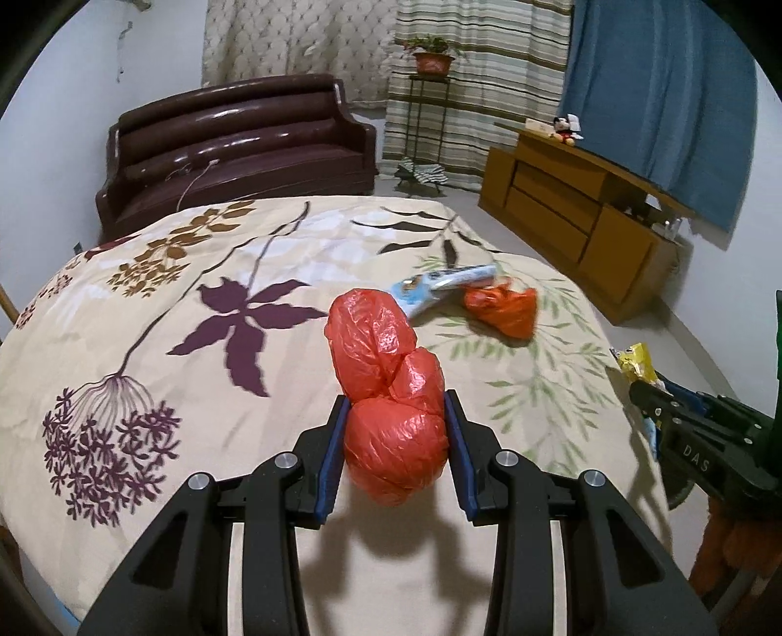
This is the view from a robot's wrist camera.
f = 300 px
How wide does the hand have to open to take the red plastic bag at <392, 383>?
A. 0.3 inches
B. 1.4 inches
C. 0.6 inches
B
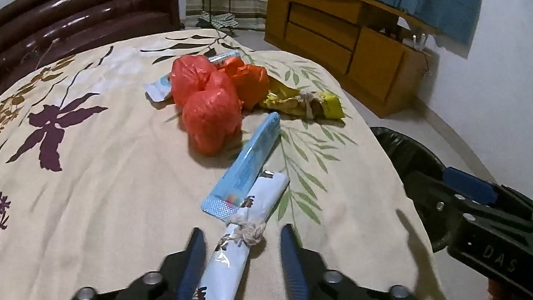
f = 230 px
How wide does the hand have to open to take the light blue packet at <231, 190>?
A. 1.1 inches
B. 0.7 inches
B
